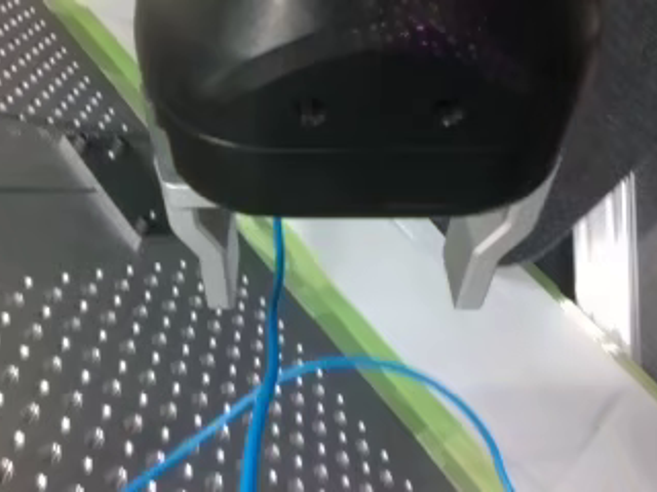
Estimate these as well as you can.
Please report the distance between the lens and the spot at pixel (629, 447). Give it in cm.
57 cm

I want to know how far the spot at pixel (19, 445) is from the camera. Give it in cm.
24 cm

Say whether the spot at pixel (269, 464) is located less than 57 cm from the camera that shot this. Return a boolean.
True

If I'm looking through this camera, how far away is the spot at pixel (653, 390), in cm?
72 cm

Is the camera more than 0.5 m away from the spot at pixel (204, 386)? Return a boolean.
False

